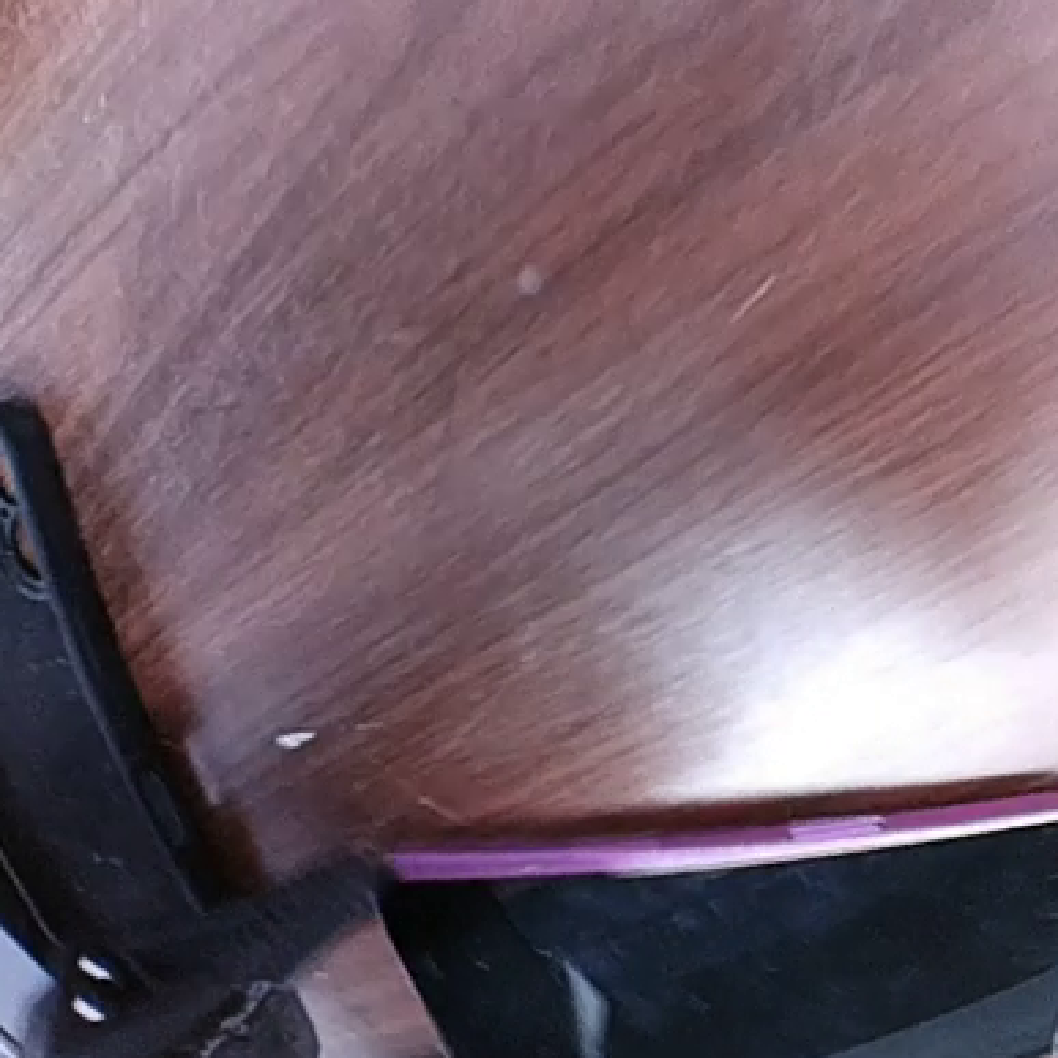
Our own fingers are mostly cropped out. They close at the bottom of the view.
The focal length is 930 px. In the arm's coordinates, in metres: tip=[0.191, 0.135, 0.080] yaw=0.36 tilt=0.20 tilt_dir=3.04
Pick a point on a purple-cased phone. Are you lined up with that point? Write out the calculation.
Purple-cased phone: pixel (714, 848)
Where the gripper would land: (757, 730)
Error right in the image: about -0.007 m
Error up in the image: about -0.025 m
Image right, in the arm's axes = (cos(yaw), sin(yaw)) = (cos(0.36), sin(0.36)) = (0.936, 0.352)
Image up, in the arm's axes = (-sin(yaw), cos(yaw)) = (-0.352, 0.936)
Move = error right * image right + error up * image up = -0.007 * (0.936, 0.352) + (-0.025) * (-0.352, 0.936) = (0.002, -0.026) m
Target = tip + move = (0.191, 0.135) + (0.002, -0.026) = (0.193, 0.109) m
Distance to move = sqrt(0.002^2 + (-0.026)^2) = 0.026 m
Lined up (within 0.02 m)? 0.026 >= 0.02, so no
